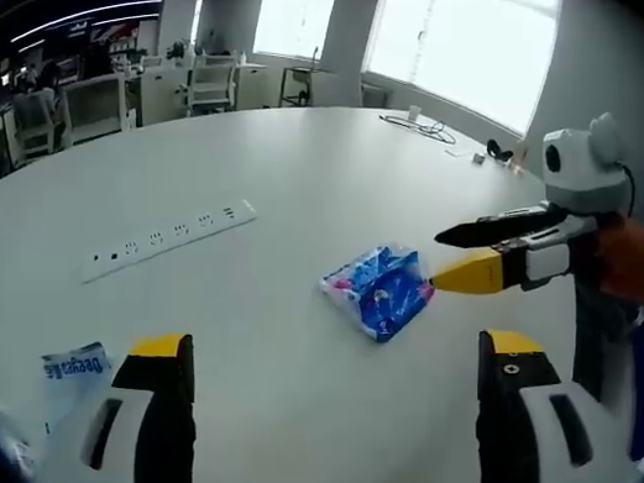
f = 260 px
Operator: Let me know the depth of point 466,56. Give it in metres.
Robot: 1.50 metres
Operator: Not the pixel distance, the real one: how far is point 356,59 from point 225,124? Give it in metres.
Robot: 2.20 metres
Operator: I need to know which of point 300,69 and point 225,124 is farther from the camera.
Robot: Point 300,69
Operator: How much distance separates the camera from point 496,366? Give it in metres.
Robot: 0.07 metres
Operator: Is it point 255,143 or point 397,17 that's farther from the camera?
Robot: Point 397,17
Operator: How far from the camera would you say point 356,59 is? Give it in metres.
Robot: 2.19 metres
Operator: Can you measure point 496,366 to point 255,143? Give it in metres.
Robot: 0.67 metres
